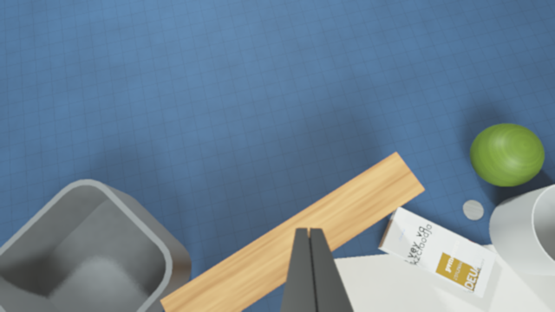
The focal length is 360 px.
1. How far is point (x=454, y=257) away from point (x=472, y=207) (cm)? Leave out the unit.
6.4
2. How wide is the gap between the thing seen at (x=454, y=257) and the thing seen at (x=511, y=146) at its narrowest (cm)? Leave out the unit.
6.5
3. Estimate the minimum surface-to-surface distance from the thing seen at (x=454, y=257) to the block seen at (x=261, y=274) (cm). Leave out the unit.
0.9
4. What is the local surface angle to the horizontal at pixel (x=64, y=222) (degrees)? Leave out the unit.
90
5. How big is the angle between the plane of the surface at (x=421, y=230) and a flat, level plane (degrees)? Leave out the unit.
0
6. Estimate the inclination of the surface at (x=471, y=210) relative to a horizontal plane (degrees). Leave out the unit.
0
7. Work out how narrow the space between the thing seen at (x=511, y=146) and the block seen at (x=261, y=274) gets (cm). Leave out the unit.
10.2
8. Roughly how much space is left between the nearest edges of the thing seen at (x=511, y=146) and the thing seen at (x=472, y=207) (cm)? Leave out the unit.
2.5
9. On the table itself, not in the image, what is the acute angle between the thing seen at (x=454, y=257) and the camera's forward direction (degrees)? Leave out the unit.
59
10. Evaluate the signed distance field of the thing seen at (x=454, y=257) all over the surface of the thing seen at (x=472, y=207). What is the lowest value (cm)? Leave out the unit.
2.6
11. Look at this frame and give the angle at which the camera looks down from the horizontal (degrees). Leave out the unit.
73
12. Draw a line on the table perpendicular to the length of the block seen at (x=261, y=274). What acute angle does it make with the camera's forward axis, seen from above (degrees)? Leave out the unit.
32
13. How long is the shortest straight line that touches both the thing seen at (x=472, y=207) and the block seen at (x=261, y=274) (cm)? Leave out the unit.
8.7
